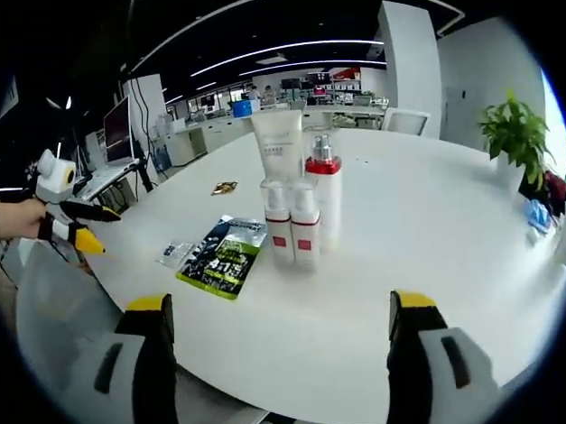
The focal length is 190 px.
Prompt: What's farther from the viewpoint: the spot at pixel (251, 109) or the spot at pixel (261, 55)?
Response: the spot at pixel (261, 55)

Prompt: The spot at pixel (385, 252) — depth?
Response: roughly 0.24 m

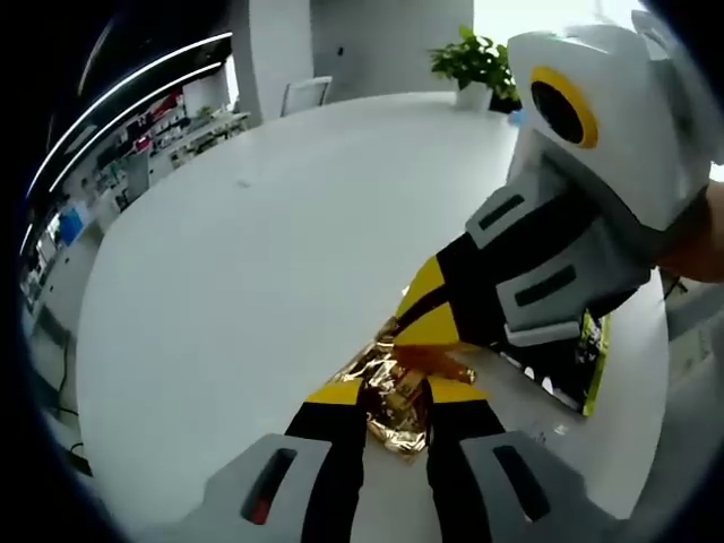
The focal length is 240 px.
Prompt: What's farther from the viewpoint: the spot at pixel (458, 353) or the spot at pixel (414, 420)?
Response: the spot at pixel (458, 353)

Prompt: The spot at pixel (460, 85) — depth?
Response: roughly 0.61 m

